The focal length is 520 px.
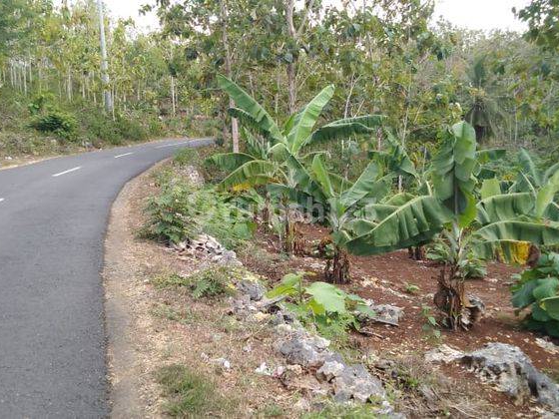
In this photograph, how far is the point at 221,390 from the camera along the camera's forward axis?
408 centimetres

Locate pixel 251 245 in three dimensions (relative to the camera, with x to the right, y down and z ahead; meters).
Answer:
(-0.53, 0.68, 9.63)

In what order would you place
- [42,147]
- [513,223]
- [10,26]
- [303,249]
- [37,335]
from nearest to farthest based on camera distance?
[37,335]
[513,223]
[303,249]
[42,147]
[10,26]

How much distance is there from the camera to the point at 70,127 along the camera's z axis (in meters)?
23.4

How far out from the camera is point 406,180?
655 inches

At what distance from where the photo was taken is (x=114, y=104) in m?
32.9

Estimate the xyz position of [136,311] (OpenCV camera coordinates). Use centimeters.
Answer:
(-153, 109, 554)

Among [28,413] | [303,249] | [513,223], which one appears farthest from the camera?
[303,249]

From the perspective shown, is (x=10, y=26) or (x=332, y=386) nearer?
(x=332, y=386)

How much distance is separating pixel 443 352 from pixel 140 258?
426 cm

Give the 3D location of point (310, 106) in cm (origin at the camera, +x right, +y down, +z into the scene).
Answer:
(58, -191, 955)

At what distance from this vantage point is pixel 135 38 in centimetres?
4589

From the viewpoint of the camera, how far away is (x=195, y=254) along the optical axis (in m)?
7.99

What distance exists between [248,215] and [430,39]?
7626mm

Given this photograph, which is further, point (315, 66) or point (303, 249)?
point (315, 66)

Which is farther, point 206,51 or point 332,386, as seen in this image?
point 206,51

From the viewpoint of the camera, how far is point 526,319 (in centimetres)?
783

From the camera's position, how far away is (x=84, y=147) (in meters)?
23.8

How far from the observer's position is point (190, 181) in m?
13.5

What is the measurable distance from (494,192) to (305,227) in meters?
7.12

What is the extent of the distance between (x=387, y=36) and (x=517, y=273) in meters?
7.43

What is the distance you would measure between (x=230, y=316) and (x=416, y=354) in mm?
2368

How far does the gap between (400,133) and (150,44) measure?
32865mm
